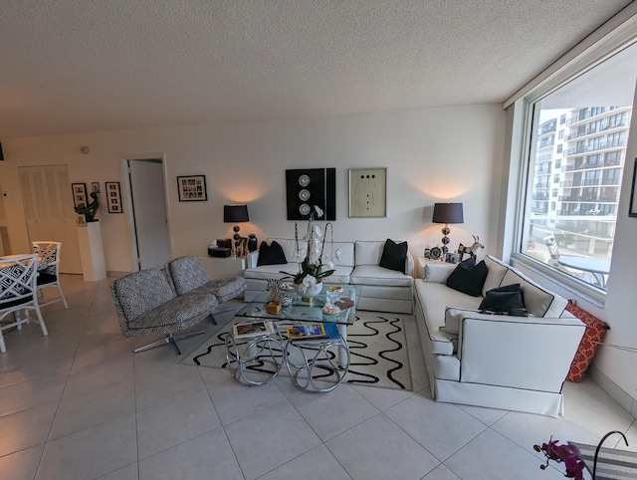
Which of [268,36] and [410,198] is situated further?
[410,198]

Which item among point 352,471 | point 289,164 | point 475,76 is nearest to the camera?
point 352,471

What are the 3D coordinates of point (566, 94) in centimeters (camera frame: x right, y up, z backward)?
(242, 142, -291)

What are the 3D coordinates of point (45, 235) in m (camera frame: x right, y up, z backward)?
(-5.09, 0.08, -5.56)

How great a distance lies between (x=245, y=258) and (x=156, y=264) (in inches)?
97.8

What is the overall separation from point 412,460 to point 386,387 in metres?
0.62

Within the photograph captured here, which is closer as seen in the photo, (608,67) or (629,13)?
(629,13)

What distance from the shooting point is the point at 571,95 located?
2.85m

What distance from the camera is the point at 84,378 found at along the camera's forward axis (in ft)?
7.95

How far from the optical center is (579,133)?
8.86 ft

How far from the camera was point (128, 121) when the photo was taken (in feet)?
14.5

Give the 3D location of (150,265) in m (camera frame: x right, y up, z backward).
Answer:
(-3.09, -0.47, -5.50)

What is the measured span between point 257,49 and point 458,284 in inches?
112

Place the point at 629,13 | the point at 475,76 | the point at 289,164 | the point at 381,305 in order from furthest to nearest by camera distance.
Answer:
the point at 289,164
the point at 381,305
the point at 475,76
the point at 629,13

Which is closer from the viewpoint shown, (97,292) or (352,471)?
(352,471)

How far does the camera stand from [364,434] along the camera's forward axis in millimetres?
1814

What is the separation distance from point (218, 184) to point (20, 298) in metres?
2.69

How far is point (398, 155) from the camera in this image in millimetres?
4137

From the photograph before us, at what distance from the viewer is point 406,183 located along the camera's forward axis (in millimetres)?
4168

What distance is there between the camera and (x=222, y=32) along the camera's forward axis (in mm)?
2047

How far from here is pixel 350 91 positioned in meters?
3.25

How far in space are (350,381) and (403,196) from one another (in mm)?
2707

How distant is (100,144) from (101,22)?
12.9 feet
